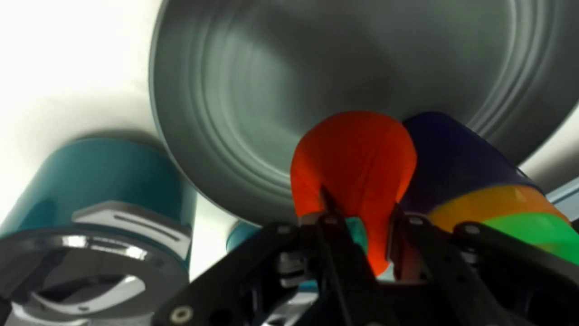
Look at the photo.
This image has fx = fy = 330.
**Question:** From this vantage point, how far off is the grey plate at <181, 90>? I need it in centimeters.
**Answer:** 17.7 cm

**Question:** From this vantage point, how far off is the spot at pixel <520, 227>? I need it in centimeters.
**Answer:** 16.2 cm

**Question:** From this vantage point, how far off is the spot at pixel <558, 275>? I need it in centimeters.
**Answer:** 9.6 cm

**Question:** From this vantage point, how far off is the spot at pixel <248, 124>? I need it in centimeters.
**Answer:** 21.3 cm

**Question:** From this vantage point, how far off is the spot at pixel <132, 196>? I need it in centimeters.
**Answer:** 18.5 cm

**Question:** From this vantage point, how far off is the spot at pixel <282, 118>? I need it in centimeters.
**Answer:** 21.6 cm

